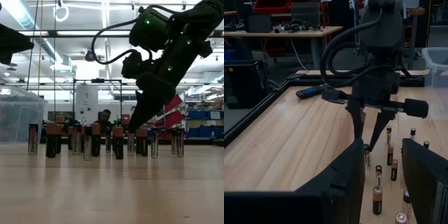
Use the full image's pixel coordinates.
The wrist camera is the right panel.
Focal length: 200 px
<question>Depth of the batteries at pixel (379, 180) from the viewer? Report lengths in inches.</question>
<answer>12.5 inches</answer>
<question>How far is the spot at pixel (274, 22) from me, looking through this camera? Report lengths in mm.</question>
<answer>3191 millimetres</answer>
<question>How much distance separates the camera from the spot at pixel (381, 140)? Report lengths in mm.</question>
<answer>446 millimetres</answer>
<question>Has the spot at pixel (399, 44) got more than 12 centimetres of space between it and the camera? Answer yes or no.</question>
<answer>yes</answer>
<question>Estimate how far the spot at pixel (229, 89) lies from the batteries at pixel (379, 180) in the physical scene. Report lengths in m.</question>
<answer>2.613 metres</answer>
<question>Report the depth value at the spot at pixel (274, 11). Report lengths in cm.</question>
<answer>332.3 centimetres</answer>
